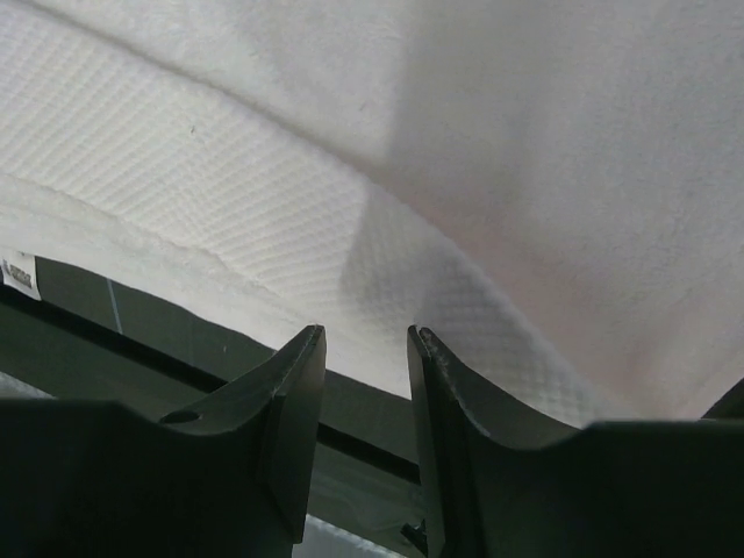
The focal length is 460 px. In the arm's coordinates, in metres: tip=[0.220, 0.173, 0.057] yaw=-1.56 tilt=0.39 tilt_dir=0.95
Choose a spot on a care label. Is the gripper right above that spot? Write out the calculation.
Care label: at (19, 266)
Where the gripper would land: (382, 299)
Gap right in the picture ≈ -0.250 m
Gap up in the picture ≈ -0.063 m, after correcting for the viewing angle (in raw pixels, the point is above the landing spot)
Picture right, in the arm's axes = (cos(yaw), sin(yaw)) = (cos(-1.56), sin(-1.56)) = (0.011, -1.000)
Picture up, in the arm's axes = (-sin(yaw), cos(yaw)) = (1.000, 0.011)
Move = gap right × picture right + gap up × picture up = -0.250 × (0.011, -1.000) + (-0.063) × (1.000, 0.011) = (-0.066, 0.249) m
New position = tip + move = (0.220, 0.173) + (-0.066, 0.249) = (0.154, 0.422) m
Length of the move = √((-0.066)² + 0.249²) = 0.258 m
Lined up (within 0.02 m)? 0.258 ≥ 0.02, so no
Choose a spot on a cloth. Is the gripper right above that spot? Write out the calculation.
Cloth: at (562, 134)
Where the gripper would land: (382, 299)
Gap right in the picture ≈ 0.047 m
Gap up in the picture ≈ 0.060 m
Picture right, in the arm's axes = (cos(yaw), sin(yaw)) = (cos(-1.56), sin(-1.56)) = (0.011, -1.000)
Picture up, in the arm's axes = (-sin(yaw), cos(yaw)) = (1.000, 0.011)
Move = gap right × picture right + gap up × picture up = 0.047 × (0.011, -1.000) + 0.060 × (1.000, 0.011) = (0.061, -0.046) m
New position = tip + move = (0.220, 0.173) + (0.061, -0.046) = (0.281, 0.127) m
Length of the move = √(0.061² + (-0.046)²) = 0.076 m
Lined up (within 0.02 m)? 0.076 ≥ 0.02, so no
